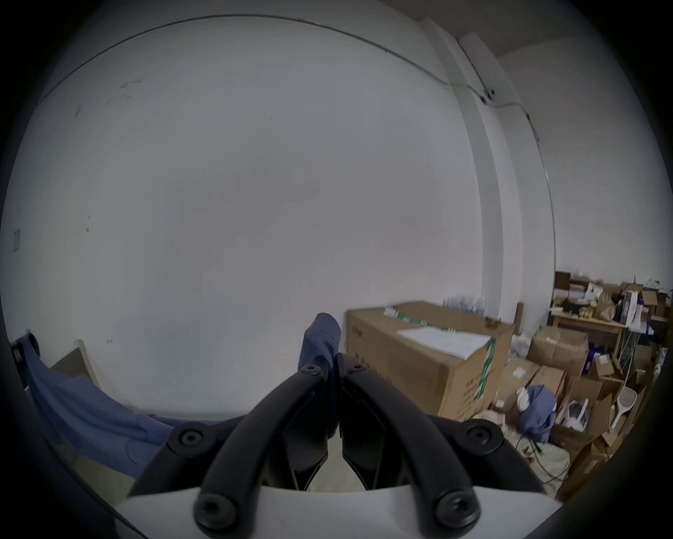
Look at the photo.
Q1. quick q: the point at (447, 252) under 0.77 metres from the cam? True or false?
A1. false

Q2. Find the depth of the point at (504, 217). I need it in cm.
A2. 120.0

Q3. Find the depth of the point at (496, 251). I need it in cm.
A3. 127.7

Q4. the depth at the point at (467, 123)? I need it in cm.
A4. 122.8

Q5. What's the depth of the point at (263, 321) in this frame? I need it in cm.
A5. 80.6

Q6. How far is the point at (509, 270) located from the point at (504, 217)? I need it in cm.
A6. 44.8

